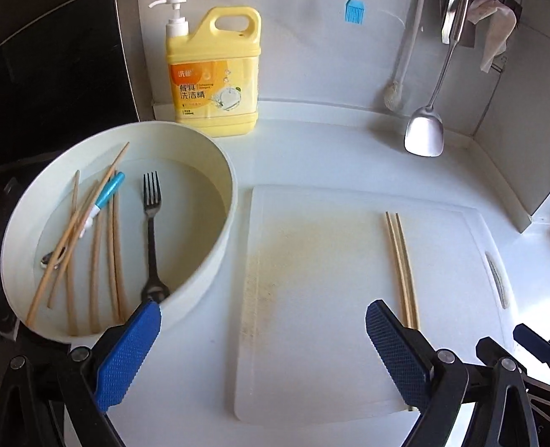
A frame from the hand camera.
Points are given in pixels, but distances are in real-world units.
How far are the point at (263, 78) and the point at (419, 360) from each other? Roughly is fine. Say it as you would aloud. Eighteen inches
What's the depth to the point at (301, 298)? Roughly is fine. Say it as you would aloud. Nine inches
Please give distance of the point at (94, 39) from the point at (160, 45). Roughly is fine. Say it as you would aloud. Five inches
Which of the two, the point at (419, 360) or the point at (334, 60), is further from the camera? The point at (334, 60)
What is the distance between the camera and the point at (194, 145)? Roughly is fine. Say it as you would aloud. Twelve inches
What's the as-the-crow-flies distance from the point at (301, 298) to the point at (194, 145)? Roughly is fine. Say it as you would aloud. Nine inches
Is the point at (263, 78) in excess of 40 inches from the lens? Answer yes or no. No
